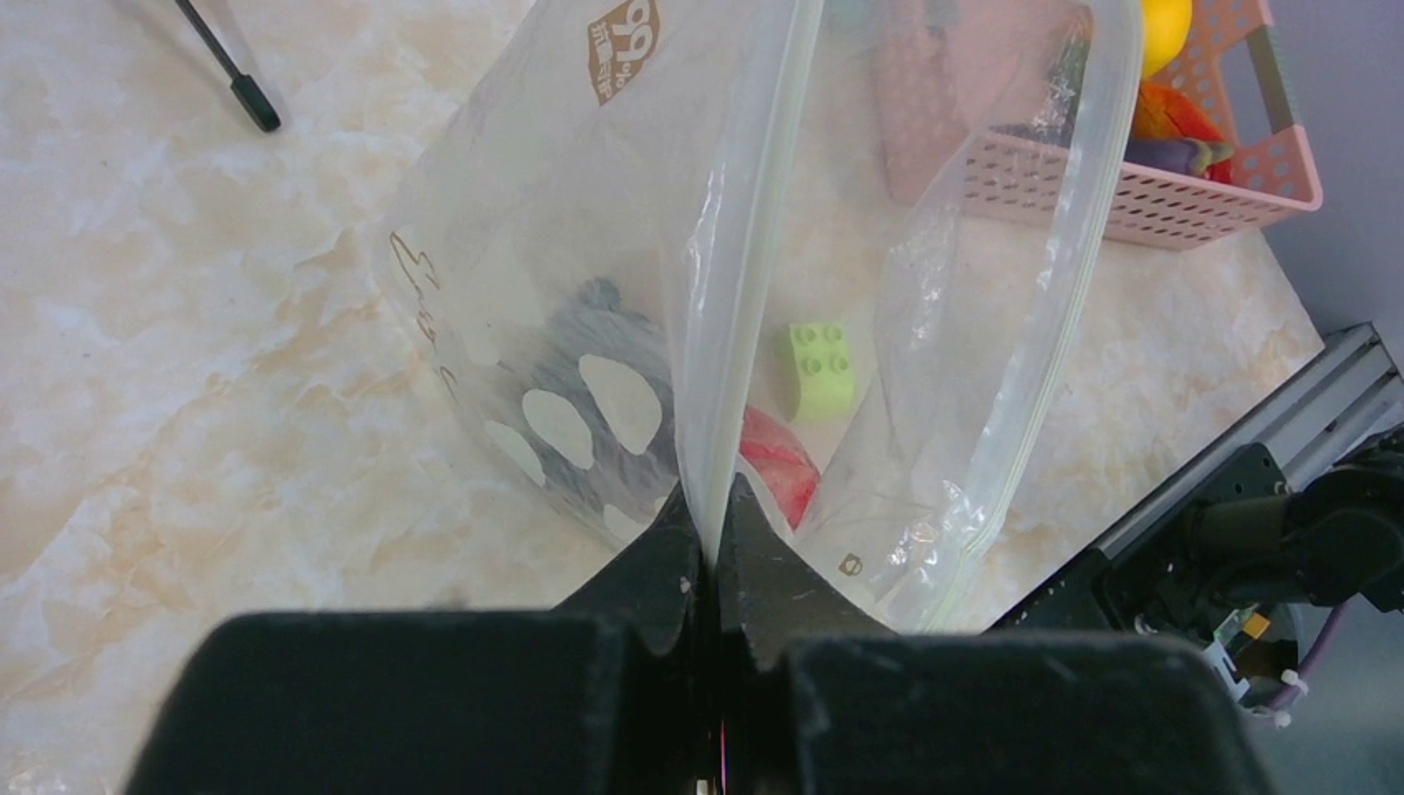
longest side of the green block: 1.9 in
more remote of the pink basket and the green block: The pink basket
